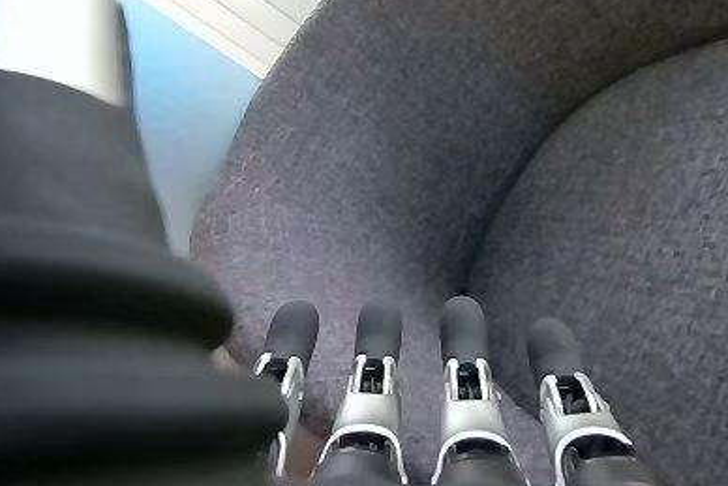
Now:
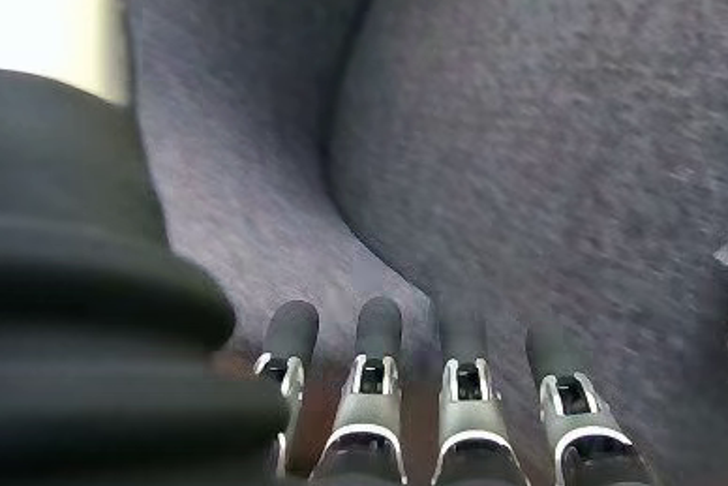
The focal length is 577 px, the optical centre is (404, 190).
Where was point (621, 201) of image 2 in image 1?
out of view
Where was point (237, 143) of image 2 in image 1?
[391, 269]
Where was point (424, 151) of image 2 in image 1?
[583, 306]
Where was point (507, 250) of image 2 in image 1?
[682, 422]
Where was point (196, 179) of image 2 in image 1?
[356, 294]
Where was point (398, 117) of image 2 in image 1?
[554, 270]
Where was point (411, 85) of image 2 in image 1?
[571, 242]
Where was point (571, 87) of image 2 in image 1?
out of view
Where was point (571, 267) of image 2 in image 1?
out of view
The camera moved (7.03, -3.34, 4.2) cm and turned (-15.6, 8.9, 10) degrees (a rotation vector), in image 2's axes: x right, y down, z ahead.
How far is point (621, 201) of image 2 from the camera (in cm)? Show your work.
In image 1: out of view, so can't triangulate
Estimated depth ~ 38.6 cm
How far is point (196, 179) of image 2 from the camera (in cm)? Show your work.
In image 1: (356, 294)
Lens distortion: small
Without the rotation = (356, 294) rotated by (15.6, -8.9, -10) degrees = (270, 151)
Disparity in x = 270 - 196 = 74 px
Pixels from centre = 270 - 404 = -134 px
Depth = (focal length * move right - pixels from centre * move ahead) / disparity = (577 * 7.03 - (-134) * 4.2) / 74 = (4056.31 - (-562.8)) / 74 = 4619.11 / 74 = 62.4 cm
